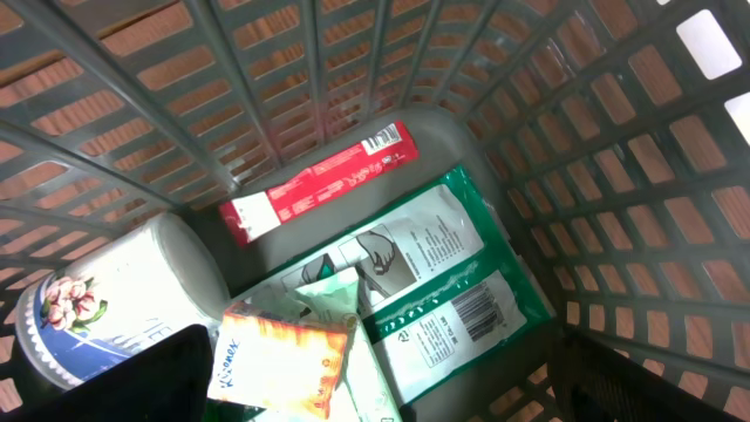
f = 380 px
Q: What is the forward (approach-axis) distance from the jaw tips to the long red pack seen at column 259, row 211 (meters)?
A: 0.181 meters
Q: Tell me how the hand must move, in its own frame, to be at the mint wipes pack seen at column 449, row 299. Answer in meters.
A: Right: 0.055 meters, down: 0.114 meters and forward: 0.158 meters
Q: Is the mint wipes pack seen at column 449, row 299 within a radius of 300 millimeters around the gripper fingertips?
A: Yep
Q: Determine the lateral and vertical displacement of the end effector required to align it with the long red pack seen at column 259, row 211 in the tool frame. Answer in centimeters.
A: Left: 8.6 centimeters and down: 5.1 centimeters
